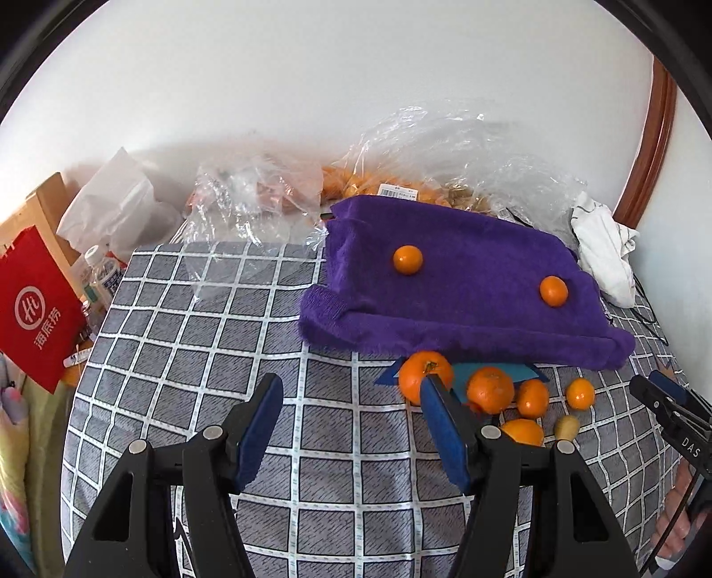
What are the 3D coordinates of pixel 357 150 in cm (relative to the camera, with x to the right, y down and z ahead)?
(0.9, -24.3, 37.0)

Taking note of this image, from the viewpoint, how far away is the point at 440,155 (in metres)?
0.373

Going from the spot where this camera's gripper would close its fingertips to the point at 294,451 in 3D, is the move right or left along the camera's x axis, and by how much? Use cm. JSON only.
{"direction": "left", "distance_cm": 4.0}

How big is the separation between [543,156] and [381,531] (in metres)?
0.627

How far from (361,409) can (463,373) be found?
9.5 cm

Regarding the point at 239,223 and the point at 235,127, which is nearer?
the point at 239,223

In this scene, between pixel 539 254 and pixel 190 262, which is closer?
pixel 190 262

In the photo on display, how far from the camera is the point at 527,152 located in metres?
0.354

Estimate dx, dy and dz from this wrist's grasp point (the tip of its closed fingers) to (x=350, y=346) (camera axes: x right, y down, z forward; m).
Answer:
(-0.001, -0.004, 0.094)

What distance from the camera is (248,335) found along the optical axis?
233 mm

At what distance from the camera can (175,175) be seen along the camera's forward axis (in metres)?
0.423

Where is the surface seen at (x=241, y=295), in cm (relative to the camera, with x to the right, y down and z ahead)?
(-11.1, -1.4, 26.2)

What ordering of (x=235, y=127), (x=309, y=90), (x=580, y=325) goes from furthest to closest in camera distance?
(x=235, y=127) → (x=309, y=90) → (x=580, y=325)

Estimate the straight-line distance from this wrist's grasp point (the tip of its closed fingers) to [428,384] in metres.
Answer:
0.043

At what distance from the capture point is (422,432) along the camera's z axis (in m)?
0.187

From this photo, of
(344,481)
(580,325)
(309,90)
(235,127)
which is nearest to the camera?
(344,481)

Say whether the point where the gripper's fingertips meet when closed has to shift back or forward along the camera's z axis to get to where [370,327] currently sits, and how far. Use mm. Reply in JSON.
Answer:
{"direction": "forward", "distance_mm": 76}

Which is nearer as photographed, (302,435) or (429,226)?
(302,435)

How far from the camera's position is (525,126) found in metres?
0.343

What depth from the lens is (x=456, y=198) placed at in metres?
0.390

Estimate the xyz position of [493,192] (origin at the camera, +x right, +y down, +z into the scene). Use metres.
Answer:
(0.227, -0.186, 0.367)

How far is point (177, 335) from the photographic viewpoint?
0.224m

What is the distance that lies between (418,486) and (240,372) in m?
0.163

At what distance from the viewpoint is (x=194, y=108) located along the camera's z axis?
0.329m

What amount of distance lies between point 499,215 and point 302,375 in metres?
0.362

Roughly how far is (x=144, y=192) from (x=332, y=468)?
0.489 metres

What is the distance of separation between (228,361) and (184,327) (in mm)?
66
